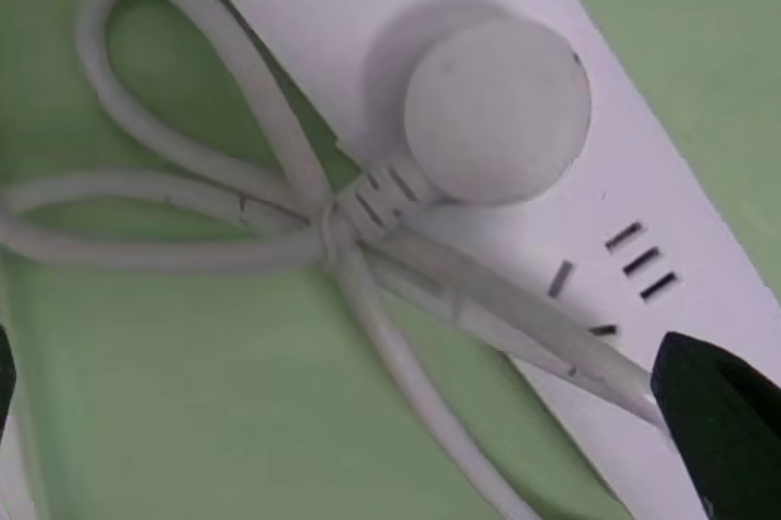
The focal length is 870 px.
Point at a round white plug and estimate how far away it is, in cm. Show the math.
Position in the image: (495, 109)
Edge pixels: (402, 117), (591, 107)
Size in pixels = sqrt((591 - 402)^2 + (117 - 107)^2) = 189 px
True size ≈ 3.1 cm
Distance from the camera = focal length * true size / size in pixels = 870 * 3.1 / 189 = 14.3 cm
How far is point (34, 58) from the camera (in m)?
0.188
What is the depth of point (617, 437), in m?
0.179
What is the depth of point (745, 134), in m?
0.188
